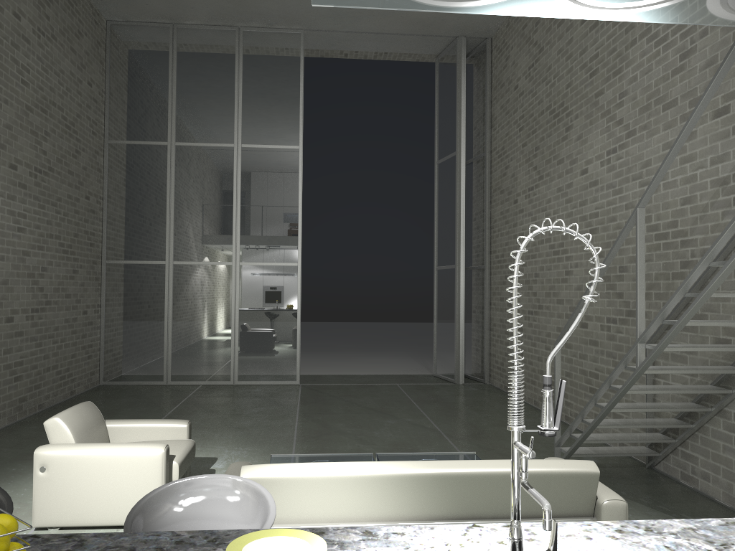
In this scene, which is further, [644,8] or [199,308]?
[199,308]

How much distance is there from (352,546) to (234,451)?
5.00 metres

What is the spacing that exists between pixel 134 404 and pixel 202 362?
196 cm

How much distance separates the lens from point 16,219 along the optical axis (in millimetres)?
7378

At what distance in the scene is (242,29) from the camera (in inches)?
421

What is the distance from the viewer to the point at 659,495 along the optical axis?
4.96 meters

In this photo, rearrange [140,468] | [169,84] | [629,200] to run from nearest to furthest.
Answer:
[140,468] < [629,200] < [169,84]

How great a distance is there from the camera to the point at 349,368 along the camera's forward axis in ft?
42.5

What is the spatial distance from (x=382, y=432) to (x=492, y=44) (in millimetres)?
7260

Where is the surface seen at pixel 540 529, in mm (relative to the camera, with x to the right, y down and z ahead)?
(428, 630, 1577)

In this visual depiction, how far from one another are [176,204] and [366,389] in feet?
14.3

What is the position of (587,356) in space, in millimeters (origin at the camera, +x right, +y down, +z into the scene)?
(2459, 911, 7114)

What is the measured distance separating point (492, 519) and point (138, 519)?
188 centimetres

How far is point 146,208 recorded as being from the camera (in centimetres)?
1049

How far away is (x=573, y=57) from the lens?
7588 millimetres

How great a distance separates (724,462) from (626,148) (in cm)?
306

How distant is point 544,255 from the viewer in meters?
8.46

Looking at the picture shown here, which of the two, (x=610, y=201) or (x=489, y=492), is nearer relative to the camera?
(x=489, y=492)

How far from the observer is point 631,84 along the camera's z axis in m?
6.19

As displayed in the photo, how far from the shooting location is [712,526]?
5.29 ft

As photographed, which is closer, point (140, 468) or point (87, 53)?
point (140, 468)

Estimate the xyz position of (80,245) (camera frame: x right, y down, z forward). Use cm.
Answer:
(-426, -45, 946)

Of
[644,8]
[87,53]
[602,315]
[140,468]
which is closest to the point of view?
[644,8]
